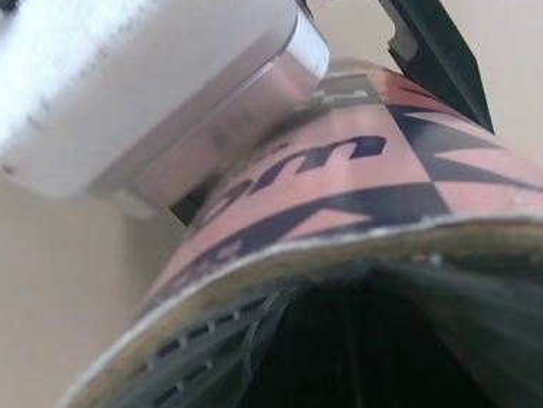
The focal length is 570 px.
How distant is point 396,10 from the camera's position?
13.3 cm

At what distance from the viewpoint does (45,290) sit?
0.15m

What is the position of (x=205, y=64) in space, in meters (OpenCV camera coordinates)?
(-0.008, -0.017, 0.070)

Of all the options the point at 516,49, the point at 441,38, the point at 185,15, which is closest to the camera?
the point at 185,15

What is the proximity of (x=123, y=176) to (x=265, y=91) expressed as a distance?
0.02 meters

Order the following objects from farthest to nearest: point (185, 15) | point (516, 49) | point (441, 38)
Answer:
1. point (516, 49)
2. point (441, 38)
3. point (185, 15)

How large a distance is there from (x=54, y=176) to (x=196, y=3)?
29 millimetres

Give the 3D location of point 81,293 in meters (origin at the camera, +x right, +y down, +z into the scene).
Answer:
(-0.052, 0.025, 0.157)

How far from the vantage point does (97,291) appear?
159 mm

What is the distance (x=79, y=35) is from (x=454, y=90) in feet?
0.33

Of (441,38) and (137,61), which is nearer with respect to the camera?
(137,61)

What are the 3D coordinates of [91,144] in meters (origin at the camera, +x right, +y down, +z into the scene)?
(-0.023, -0.007, 0.073)

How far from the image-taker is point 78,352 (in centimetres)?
15.1

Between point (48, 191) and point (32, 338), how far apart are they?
87 millimetres

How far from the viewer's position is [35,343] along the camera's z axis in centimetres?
14.7

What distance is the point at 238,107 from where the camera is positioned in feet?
0.25

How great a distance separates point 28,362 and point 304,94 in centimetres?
10.9

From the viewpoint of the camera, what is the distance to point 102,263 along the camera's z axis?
0.16m

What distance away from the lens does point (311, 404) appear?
6.0 centimetres

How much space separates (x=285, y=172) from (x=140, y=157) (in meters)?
0.02

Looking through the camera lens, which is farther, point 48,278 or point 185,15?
point 48,278

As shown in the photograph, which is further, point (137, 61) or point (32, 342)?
point (32, 342)

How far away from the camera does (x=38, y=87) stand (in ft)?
0.22
